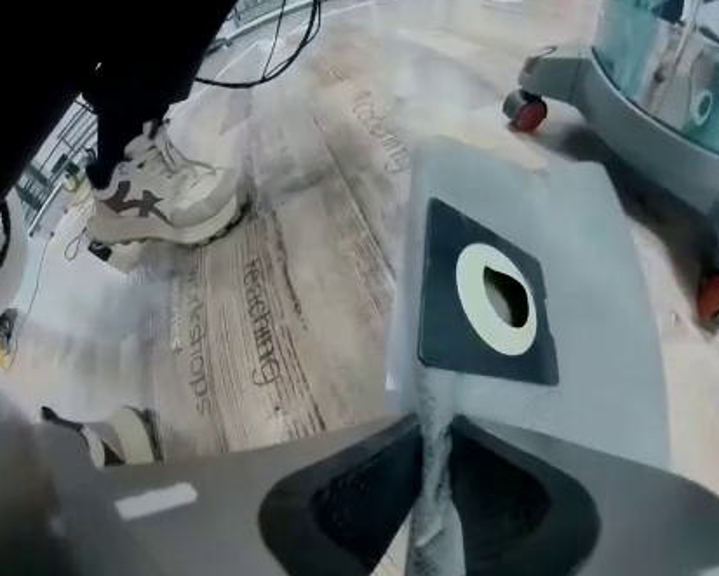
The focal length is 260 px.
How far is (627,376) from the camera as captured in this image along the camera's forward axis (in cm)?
11.2

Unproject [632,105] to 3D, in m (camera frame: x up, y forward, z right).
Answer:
(0.159, 0.113, 0.210)

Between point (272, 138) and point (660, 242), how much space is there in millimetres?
572

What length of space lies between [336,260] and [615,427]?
27.2 centimetres

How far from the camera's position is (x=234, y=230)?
1.154 ft

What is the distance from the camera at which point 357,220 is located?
0.28 m

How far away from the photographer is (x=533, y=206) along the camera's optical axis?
19.1 centimetres

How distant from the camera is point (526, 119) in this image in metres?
0.24

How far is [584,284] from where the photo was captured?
0.486 ft

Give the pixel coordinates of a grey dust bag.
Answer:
[598,289]

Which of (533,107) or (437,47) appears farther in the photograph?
(437,47)

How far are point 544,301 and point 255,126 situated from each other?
0.60 metres

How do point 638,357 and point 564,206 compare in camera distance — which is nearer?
point 638,357

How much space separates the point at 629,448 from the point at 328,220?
13.37 inches

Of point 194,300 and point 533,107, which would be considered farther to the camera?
point 194,300

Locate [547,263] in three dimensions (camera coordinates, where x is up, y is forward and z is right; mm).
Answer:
(20, 166, 141)

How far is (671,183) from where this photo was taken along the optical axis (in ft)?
0.35

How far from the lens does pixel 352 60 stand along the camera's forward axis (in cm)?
53.8
